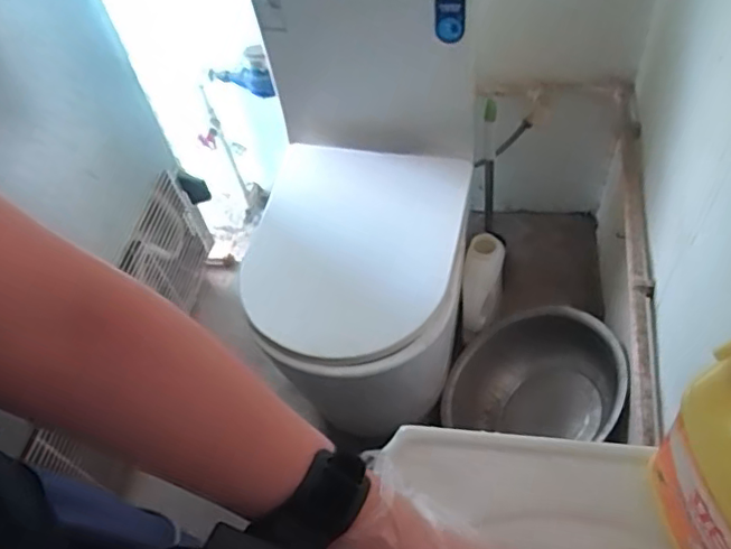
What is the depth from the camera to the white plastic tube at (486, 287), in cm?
139.2
